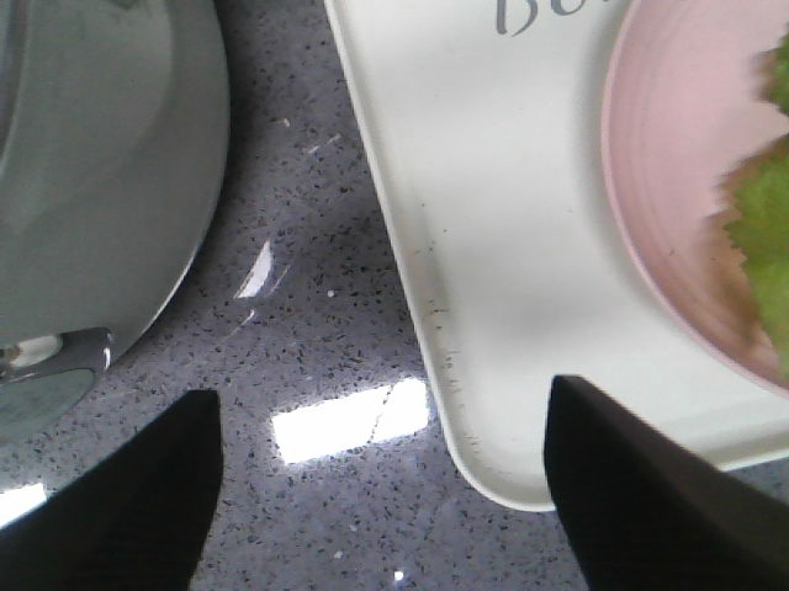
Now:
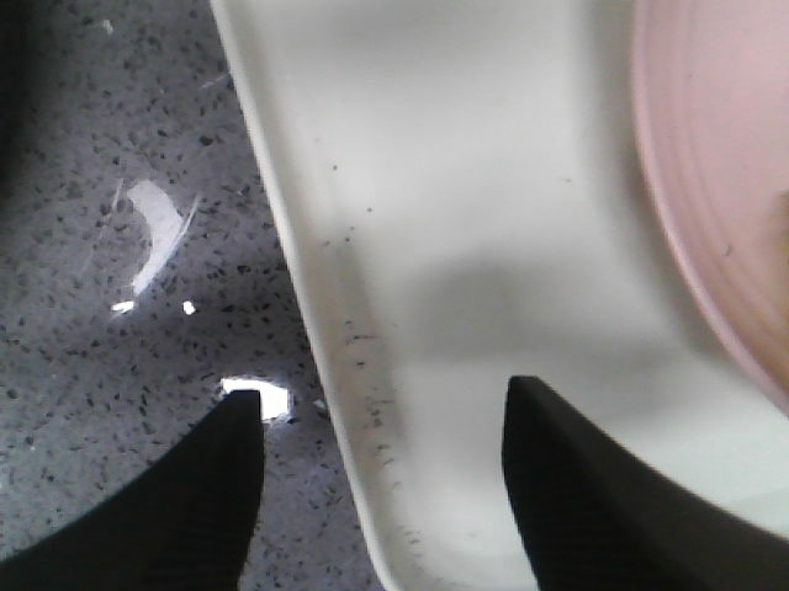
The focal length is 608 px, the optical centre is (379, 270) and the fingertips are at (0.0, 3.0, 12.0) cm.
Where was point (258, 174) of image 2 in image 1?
[375, 208]
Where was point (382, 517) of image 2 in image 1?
[455, 428]
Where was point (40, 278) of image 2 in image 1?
[238, 276]
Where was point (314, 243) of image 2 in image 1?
[411, 250]
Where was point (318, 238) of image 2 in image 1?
[413, 248]
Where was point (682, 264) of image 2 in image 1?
[633, 256]
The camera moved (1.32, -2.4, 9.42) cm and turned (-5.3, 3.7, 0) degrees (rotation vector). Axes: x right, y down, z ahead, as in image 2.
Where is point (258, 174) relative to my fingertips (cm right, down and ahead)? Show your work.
In image 1: (375, 208)
Lens distortion: small
Corrected for the turn = (375, 208) rotated by (5.3, -3.7, 0) degrees = (335, 150)
Shift in x = 335 - 258 = 77 px
Pixels from centre = 335 - 379 = -44 px
Depth = (focal length * move right - pixels from centre * move ahead) / shift = (608 * 1.32 - (-44) * 9.42) / 77 = (802.56 - (-414.48)) / 77 = 1217.04 / 77 = 15.8 cm
Right of the camera = (x - centre x) * depth / focal length = (258 - 379) * 15.8 / 608 = -3.1 cm
Down from the camera = (y - centre y) * depth / focal length = (174 - 270) * 15.8 / 608 = -2.5 cm
From the fingertips = (right, down, depth) - fingertips = (-3.1, -2.5, 15.8) - (0.0, 3.0, 12.0) = (-3.1, -5.5, 3.8) cm
Between the fingers? no
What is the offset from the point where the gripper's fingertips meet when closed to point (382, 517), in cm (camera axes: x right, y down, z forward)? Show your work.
In image 1: (455, 428)
Lens distortion: small
Corrected for the turn = (455, 428) rotated by (5.3, -3.7, 0) degrees = (414, 368)
Shift in y = 368 - 517 = -149 px
Pixels from centre = 368 - 270 = 98 px
Depth = (focal length * move down - pixels from centre * move ahead) / shift = (608 * (-2.4) - 98 * 9.42) / (-149) = (-1459.2 - 923.16) / (-149) = -2382.36 / (-149) = 16.0 cm
Right of the camera = (x - centre x) * depth / focal length = (382 - 379) * 16.0 / 608 = 0.1 cm
Down from the camera = (y - centre y) * depth / focal length = (517 - 270) * 16.0 / 608 = 6.5 cm
From the fingertips = (right, down, depth) - fingertips = (0.1, 6.5, 16.0) - (0.0, 3.0, 12.0) = (0.1, 3.5, 4.0) cm
Between the fingers? no
